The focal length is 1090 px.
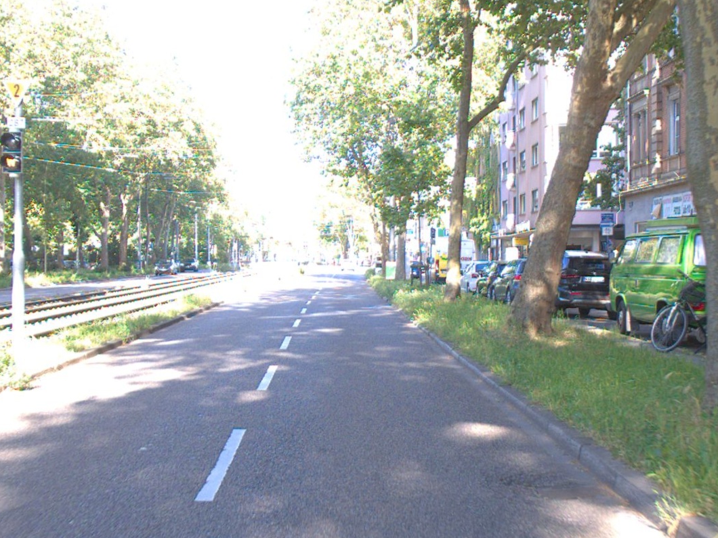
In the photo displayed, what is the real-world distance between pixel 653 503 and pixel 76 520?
11.6ft

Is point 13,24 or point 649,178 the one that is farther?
point 13,24

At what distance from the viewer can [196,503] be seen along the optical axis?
6915 mm

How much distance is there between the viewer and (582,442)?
885cm

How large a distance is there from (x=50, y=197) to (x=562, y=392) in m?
67.4

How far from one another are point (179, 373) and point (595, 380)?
5.62 meters

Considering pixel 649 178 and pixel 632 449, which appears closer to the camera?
pixel 632 449

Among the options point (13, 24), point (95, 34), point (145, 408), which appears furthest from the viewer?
point (95, 34)

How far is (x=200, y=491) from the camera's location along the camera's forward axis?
7238mm

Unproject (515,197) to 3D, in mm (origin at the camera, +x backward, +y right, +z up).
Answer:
(-79447, 11333, 4955)

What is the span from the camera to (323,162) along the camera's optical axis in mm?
71103

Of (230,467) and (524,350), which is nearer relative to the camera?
(230,467)

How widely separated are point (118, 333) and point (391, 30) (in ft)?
123

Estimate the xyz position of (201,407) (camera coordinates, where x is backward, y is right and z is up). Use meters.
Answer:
(-11.27, -1.62, -1.36)

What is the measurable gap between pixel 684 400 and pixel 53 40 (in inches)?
2228

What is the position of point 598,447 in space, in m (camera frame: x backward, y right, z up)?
(-8.53, 1.86, -1.33)

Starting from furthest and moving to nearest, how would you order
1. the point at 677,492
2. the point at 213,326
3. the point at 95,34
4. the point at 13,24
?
the point at 95,34
the point at 13,24
the point at 213,326
the point at 677,492

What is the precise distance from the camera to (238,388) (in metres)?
12.9

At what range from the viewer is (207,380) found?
45.0ft

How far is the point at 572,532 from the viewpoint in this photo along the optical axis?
20.8 feet

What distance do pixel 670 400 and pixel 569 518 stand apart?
10.7 feet

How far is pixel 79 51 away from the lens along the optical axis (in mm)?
59304

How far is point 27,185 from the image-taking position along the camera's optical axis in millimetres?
78178
